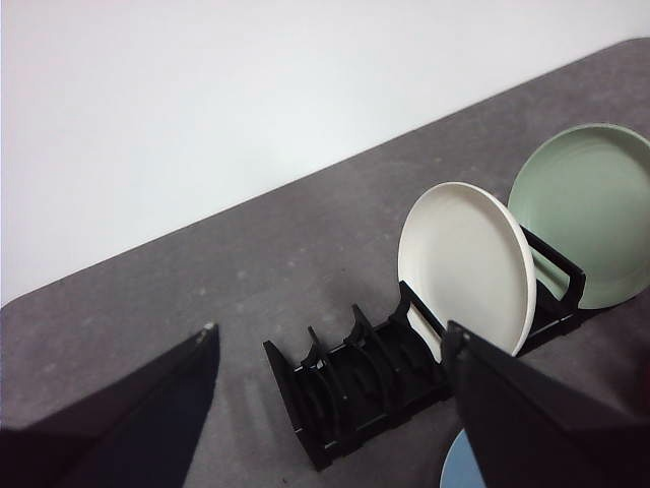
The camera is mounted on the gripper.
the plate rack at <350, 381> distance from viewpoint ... 53.3 cm.
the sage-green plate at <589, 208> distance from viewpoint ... 52.1 cm.
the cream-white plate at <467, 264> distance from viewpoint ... 49.0 cm.
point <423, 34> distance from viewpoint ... 83.5 cm.
